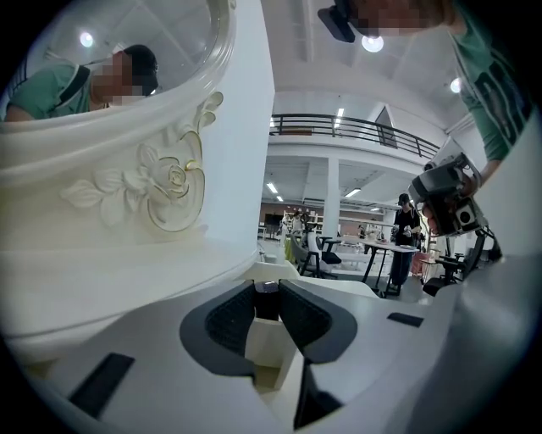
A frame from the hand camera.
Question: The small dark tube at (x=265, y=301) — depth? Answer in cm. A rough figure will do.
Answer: 10 centimetres

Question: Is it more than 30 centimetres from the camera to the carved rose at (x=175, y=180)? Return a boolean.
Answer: false

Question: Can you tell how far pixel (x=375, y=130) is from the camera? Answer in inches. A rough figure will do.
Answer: 88 inches

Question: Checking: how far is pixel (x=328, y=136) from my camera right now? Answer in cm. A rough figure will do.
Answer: 225 centimetres

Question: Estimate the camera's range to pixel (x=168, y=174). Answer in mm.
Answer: 151 millimetres

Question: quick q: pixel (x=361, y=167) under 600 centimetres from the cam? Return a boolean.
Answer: true

